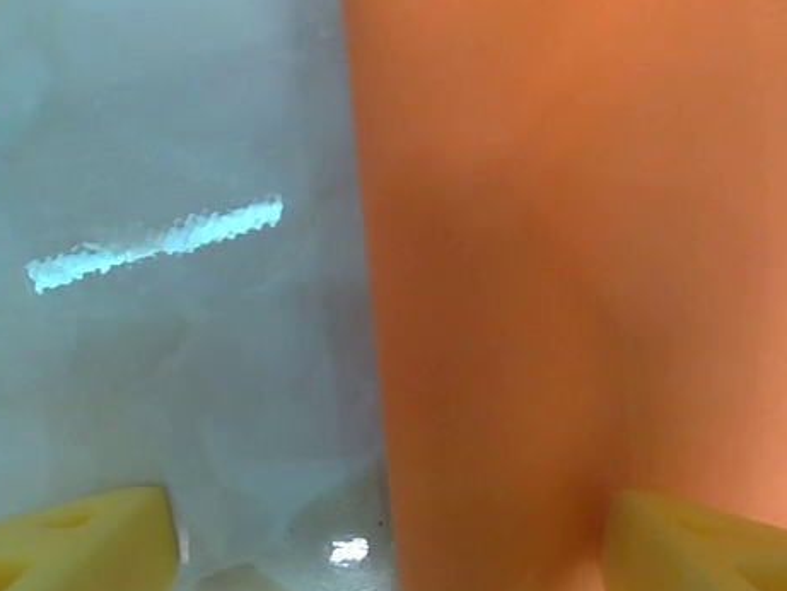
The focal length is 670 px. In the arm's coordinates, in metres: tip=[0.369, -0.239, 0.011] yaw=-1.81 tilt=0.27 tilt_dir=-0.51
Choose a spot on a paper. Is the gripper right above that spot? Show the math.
Paper: at (632, 198)
Spot straight below the gripper: (385, 519)
Error right in the picture ~ 0.030 m
Error up in the picture ~ 0.044 m
Picture right, in the arm's axes = (cos(yaw), sin(yaw)) = (cos(-1.81), sin(-1.81)) = (-0.237, -0.972)
Picture up, in the arm's axes = (-sin(yaw), cos(yaw)) = (0.972, -0.237)
Move = error right * picture right + error up * picture up = 0.030 * (-0.237, -0.972) + 0.044 * (0.972, -0.237) = (0.036, -0.040) m
New position = tip + move = (0.369, -0.239) + (0.036, -0.040) = (0.405, -0.279) m
Distance to move = sqrt(0.036**2 + (-0.040)**2) = 0.054 m
Lined up (within 0.02 m)? 0.054 >= 0.02, so no
